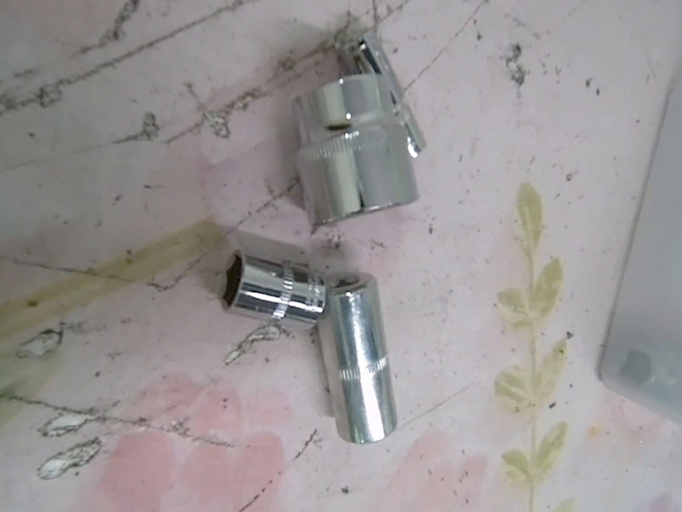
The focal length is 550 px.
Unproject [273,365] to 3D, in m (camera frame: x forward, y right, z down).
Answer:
(0.168, -0.021, 0.032)

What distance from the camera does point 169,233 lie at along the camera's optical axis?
15.0 centimetres

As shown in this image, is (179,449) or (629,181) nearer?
(179,449)

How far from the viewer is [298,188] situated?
0.546ft

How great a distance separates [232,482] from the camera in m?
0.17

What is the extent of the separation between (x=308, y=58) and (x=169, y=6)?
0.128 feet

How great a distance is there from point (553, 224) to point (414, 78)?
8.2 cm

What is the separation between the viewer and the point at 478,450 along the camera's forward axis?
212mm

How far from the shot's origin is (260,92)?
0.16 m

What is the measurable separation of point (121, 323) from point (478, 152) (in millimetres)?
128

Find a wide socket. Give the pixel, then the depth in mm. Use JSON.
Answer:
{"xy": [358, 165], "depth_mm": 143}

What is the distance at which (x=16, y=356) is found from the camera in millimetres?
136

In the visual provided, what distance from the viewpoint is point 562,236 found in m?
0.22

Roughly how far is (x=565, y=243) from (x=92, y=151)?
0.571ft

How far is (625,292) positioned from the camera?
237mm

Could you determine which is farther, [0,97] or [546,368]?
[546,368]

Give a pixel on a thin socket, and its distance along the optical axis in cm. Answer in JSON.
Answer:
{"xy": [386, 71], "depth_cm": 16.1}

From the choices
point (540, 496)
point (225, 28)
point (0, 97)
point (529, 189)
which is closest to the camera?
point (0, 97)

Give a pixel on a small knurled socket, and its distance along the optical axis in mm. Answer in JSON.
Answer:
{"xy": [272, 292], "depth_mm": 148}

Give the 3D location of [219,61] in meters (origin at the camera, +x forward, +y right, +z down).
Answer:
(0.152, -0.032, -0.048)

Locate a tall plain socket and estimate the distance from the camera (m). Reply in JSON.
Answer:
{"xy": [358, 362], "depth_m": 0.161}
